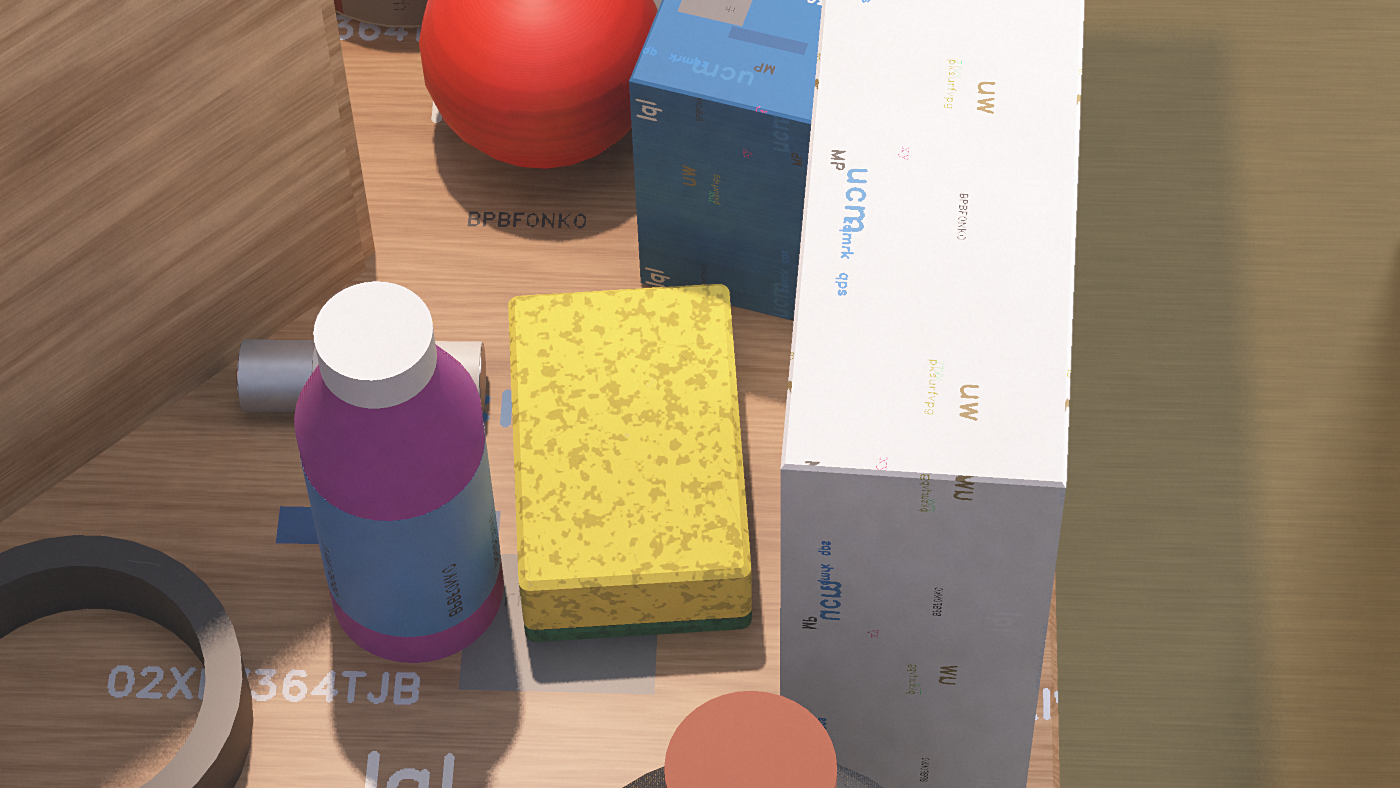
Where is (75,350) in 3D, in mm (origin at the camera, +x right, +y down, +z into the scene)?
(-173, -12, 968)

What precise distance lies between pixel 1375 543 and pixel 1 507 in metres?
1.044

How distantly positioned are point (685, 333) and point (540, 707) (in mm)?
115

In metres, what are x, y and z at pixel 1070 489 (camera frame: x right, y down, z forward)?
(0.201, 0.052, 1.895)

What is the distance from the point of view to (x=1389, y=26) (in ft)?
6.777

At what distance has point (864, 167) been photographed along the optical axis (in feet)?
2.252

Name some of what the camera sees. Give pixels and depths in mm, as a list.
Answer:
- sponge (628,464): 969 mm

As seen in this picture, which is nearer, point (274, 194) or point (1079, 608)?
point (274, 194)

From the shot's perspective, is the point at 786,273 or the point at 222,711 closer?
the point at 222,711

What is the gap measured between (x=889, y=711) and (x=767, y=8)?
0.301 metres

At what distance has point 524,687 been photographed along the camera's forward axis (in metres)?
0.967

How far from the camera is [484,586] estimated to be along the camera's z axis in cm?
95.9

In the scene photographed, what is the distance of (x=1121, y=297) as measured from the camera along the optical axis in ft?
6.441

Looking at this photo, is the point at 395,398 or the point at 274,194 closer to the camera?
the point at 395,398

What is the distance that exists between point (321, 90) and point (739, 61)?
0.116 metres

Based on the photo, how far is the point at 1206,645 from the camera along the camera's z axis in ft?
6.039

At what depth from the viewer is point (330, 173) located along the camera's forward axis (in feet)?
3.273

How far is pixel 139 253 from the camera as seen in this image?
959mm
